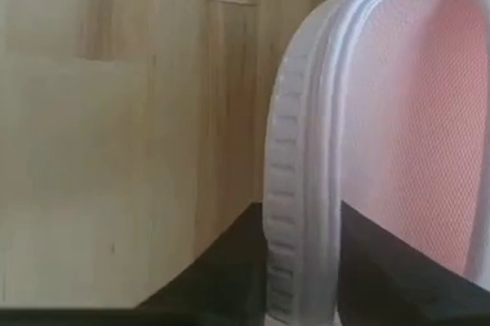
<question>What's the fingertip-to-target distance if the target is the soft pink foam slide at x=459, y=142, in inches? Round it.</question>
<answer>2</answer>
